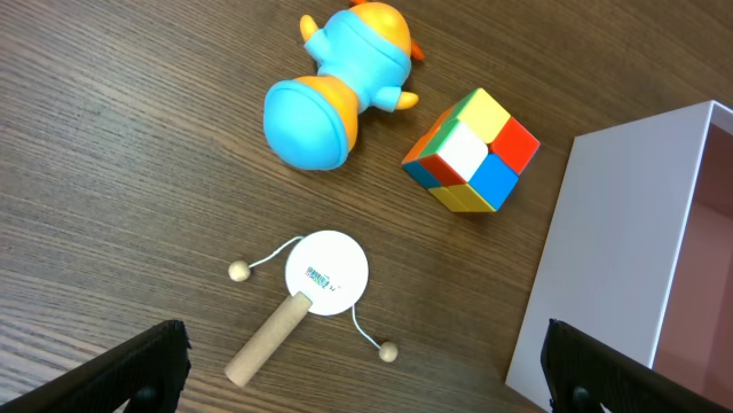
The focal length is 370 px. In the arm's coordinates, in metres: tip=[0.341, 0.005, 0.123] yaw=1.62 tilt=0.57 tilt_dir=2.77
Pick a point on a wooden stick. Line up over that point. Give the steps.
Wooden stick: pixel (291, 311)
Spot straight below the gripper: (309, 277)
Error right in the picture ≈ -0.011 m
Error up in the picture ≈ -0.018 m
Picture right, in the arm's axes = (cos(yaw), sin(yaw)) = (cos(1.62), sin(1.62)) = (-0.049, 0.999)
Picture up, in the arm's axes = (-sin(yaw), cos(yaw)) = (-0.999, -0.049)
Move = error right * picture right + error up * picture up = -0.011 * (-0.049, 0.999) + (-0.018) * (-0.999, -0.049) = (0.019, -0.010) m
Target = tip + move = (0.341, 0.005) + (0.019, -0.010) = (0.360, -0.005) m
Distance to move = sqrt(0.019^2 + (-0.010)^2) = 0.021 m
Lined up before the move (within 0.02 m)? 0.021 >= 0.02, so no
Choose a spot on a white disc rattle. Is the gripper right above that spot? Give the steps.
White disc rattle: pixel (326, 267)
Spot straight below the gripper: (309, 277)
Error right in the picture ≈ 0.010 m
Error up in the picture ≈ 0.006 m
Picture right, in the arm's axes = (cos(yaw), sin(yaw)) = (cos(1.62), sin(1.62)) = (-0.049, 0.999)
Picture up, in the arm's axes = (-sin(yaw), cos(yaw)) = (-0.999, -0.049)
Move = error right * picture right + error up * picture up = 0.010 * (-0.049, 0.999) + 0.006 * (-0.999, -0.049) = (-0.006, 0.010) m
Target = tip + move = (0.341, 0.005) + (-0.006, 0.010) = (0.335, 0.015) m
Distance to move = sqrt((-0.006)^2 + 0.010^2) = 0.012 m
Lined up (within 0.02 m)? 0.012 < 0.02, so yes
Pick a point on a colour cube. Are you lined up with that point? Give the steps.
Colour cube: pixel (466, 161)
Spot straight below the gripper: (309, 277)
Error right in the picture ≈ 0.079 m
Error up in the picture ≈ 0.065 m
Picture right, in the arm's axes = (cos(yaw), sin(yaw)) = (cos(1.62), sin(1.62)) = (-0.049, 0.999)
Picture up, in the arm's axes = (-sin(yaw), cos(yaw)) = (-0.999, -0.049)
Move = error right * picture right + error up * picture up = 0.079 * (-0.049, 0.999) + 0.065 * (-0.999, -0.049) = (-0.069, 0.076) m
Target = tip + move = (0.341, 0.005) + (-0.069, 0.076) = (0.272, 0.081) m
Distance to move = sqrt((-0.069)^2 + 0.076^2) = 0.103 m
Lined up (within 0.02 m)? 0.103 >= 0.02, so no
